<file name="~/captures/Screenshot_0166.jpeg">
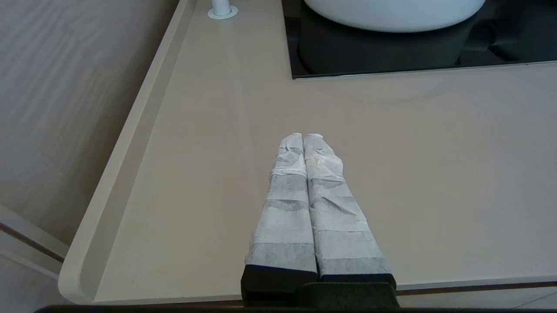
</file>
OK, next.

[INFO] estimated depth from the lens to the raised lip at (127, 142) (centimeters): 29.1
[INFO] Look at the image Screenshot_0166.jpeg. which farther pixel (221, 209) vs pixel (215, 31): pixel (215, 31)
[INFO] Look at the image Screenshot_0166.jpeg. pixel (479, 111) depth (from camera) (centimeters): 33.5
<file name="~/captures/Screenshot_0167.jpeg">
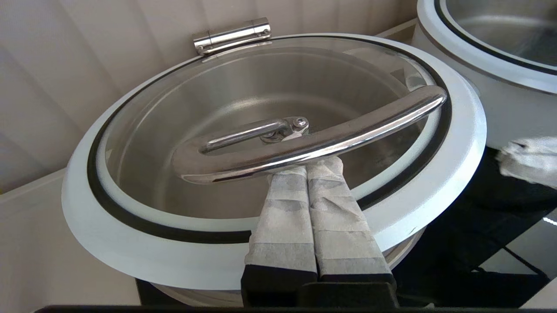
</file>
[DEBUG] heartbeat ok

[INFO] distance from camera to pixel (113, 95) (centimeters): 41.9
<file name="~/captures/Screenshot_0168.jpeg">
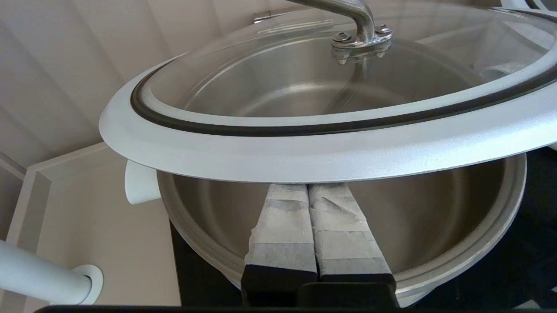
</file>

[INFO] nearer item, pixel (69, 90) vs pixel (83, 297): pixel (83, 297)
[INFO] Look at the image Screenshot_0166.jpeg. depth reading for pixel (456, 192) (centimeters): 26.8
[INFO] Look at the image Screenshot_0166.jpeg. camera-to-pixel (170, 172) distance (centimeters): 29.6
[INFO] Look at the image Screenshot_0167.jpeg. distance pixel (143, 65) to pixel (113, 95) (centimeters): 6.4
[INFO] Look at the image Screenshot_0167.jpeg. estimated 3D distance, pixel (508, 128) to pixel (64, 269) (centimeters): 56.9
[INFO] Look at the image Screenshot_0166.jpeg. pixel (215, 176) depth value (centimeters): 29.1
